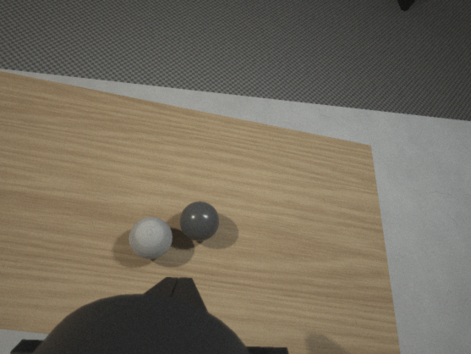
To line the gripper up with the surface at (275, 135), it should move 9 cm to the right and 6 cm up.
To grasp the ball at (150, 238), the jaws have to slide left.
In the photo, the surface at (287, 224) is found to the right of the gripper.
